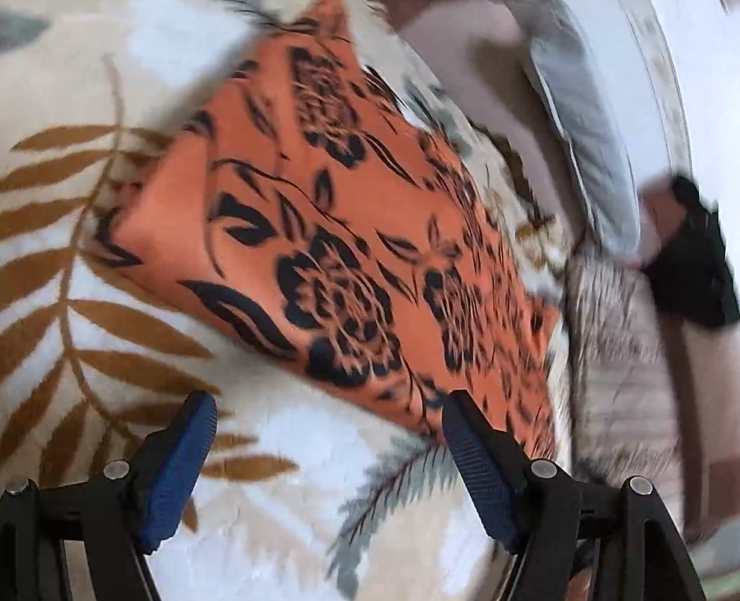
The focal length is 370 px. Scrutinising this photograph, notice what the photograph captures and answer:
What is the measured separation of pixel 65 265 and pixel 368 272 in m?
0.129

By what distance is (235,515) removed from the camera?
113 mm

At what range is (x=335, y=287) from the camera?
150mm

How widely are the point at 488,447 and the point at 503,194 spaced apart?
58.0cm

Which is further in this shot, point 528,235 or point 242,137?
point 528,235

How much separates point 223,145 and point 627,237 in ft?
2.921

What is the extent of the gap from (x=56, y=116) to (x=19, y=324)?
81 mm

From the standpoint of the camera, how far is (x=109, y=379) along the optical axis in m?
0.092

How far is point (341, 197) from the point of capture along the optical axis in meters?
0.181

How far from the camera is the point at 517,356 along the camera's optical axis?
0.357 m

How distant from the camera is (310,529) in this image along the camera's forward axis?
0.137 metres

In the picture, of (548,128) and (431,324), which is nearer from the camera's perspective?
(431,324)

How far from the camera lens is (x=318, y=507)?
144mm

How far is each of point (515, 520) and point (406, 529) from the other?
0.481ft

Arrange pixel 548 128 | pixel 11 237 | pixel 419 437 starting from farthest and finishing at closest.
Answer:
pixel 548 128
pixel 419 437
pixel 11 237

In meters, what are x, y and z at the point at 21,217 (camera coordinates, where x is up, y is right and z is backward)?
(0.027, -0.108, -0.075)

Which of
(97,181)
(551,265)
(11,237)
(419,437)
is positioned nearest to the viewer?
(11,237)

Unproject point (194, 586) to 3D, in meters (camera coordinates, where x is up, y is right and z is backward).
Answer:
(-0.101, -0.057, -0.089)

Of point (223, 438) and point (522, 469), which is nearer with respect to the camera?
point (522, 469)

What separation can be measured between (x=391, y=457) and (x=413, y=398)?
0.045 meters

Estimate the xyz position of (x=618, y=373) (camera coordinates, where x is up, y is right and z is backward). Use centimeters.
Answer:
(-15.9, 55.6, -67.6)

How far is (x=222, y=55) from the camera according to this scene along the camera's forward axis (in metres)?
0.169

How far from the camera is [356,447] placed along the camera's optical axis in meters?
0.176
